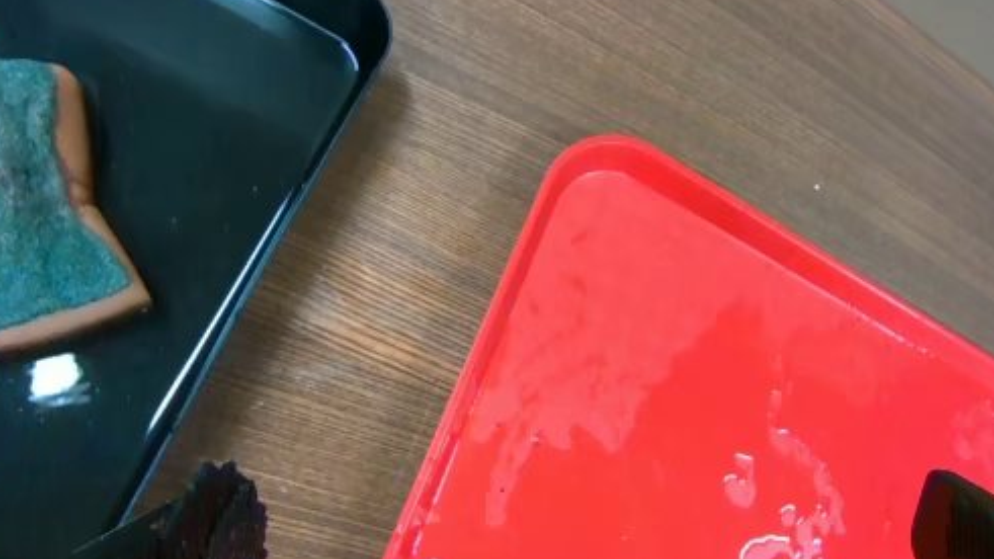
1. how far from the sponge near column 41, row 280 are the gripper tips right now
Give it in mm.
211 millimetres.
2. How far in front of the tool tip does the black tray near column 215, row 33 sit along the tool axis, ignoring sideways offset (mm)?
223 millimetres.
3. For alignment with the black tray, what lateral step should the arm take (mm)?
Left by 159 millimetres.
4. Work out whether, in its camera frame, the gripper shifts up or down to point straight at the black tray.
Up.
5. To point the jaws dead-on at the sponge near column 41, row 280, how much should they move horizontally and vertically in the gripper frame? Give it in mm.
Left by 176 millimetres, down by 21 millimetres.
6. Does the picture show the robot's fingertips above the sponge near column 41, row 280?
No.
